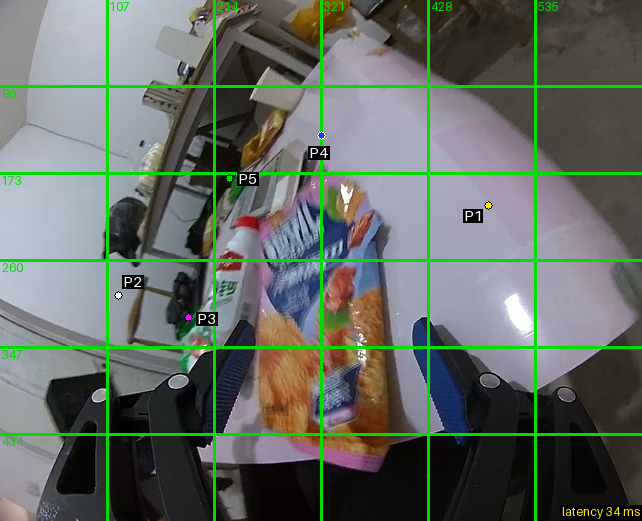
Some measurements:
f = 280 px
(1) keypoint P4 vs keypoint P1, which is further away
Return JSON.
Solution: {"result": "keypoint P4"}
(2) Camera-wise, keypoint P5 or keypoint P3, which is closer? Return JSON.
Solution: {"result": "keypoint P3"}
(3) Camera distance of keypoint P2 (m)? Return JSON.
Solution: {"result_m": 1.480}
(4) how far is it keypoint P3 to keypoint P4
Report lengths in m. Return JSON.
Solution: {"result_m": 1.057}
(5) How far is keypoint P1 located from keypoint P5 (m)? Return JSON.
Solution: {"result_m": 1.346}
